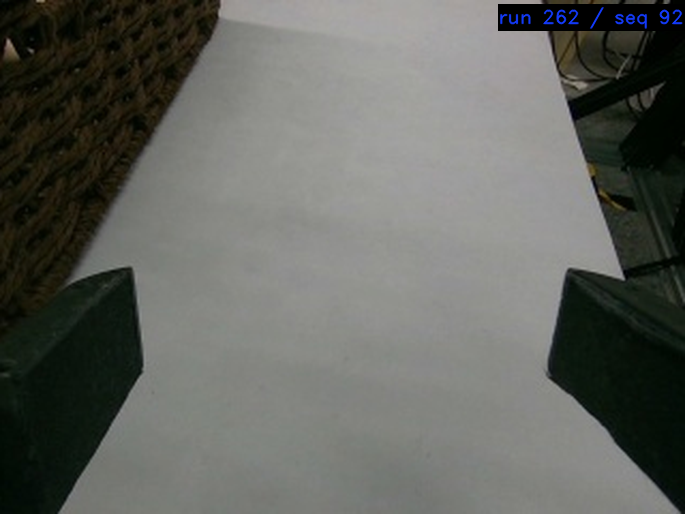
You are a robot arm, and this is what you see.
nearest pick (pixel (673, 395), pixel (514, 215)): Pixel (673, 395).
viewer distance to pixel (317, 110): 0.265 m.
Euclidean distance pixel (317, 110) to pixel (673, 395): 0.229 m.
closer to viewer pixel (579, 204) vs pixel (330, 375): Pixel (330, 375).
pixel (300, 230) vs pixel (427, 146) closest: Pixel (300, 230).
